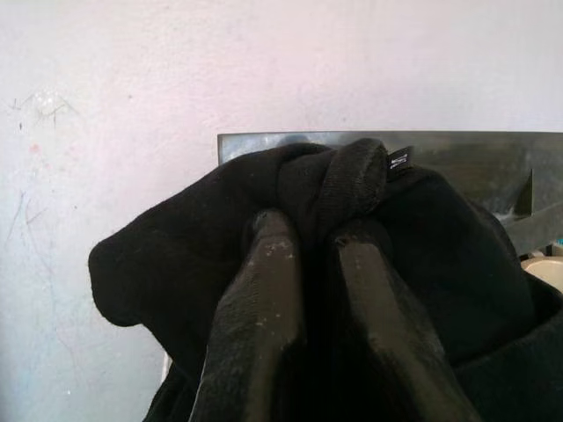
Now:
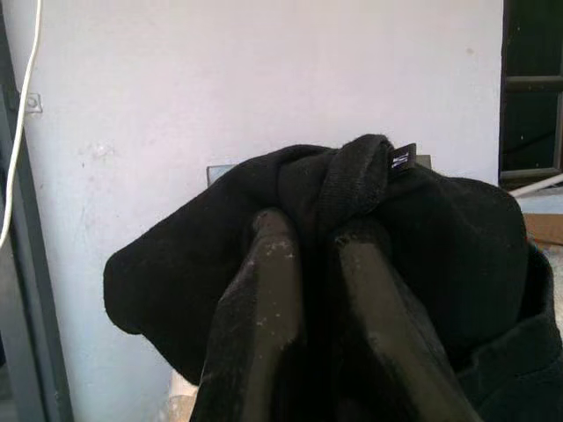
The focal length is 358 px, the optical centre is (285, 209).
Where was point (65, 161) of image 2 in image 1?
out of view
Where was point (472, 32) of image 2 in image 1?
out of view
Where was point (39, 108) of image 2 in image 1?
out of view
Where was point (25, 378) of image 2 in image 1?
out of view
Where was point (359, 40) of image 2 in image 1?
out of view
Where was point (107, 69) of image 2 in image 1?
out of view
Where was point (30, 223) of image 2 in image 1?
out of view
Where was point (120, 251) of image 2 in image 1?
on the gripper
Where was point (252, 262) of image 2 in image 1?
on the gripper
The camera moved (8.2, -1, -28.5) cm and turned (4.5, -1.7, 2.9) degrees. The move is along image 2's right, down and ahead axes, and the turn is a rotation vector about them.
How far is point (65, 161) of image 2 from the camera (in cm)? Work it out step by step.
Same point in image 1: out of view, so can't triangulate
Depth ≈ 74.8 cm
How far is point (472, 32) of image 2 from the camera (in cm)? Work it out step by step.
Same point in image 1: out of view, so can't triangulate
Depth ≈ 90.3 cm
